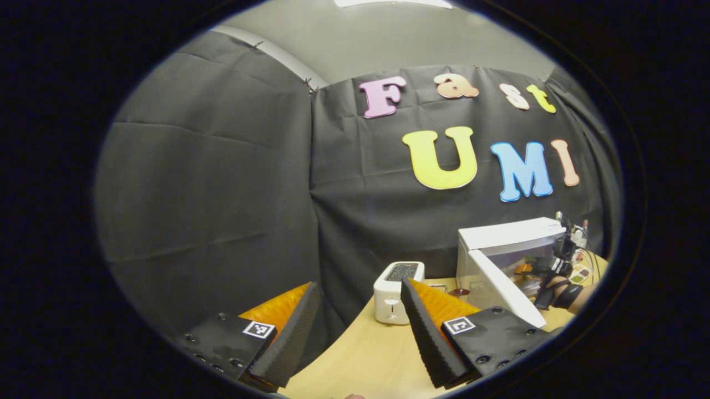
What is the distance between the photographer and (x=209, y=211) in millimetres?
411

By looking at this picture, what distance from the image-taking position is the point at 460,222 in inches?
26.76

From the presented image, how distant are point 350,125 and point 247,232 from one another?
796mm

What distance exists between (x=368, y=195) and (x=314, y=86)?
1.158 meters

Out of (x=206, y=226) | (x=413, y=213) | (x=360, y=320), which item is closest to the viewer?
(x=206, y=226)

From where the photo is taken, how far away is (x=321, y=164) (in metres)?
0.903

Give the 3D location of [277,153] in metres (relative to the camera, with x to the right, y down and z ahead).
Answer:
(-0.350, -0.249, 0.704)

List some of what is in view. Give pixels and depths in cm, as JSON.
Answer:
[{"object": "white toaster", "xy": [395, 290], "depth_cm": 42.0}]

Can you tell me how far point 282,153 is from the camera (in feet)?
2.391

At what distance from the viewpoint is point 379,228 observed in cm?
78.7

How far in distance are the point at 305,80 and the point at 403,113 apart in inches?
32.02

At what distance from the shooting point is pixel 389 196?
779 millimetres

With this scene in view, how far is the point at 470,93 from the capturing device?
0.659 m

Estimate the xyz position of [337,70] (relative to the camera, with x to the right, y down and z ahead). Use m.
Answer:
(-0.269, -2.182, 1.885)

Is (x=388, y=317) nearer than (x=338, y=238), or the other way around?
(x=388, y=317)

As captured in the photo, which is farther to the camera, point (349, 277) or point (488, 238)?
point (349, 277)

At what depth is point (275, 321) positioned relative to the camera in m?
0.075

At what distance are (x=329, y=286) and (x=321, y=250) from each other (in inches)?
10.46
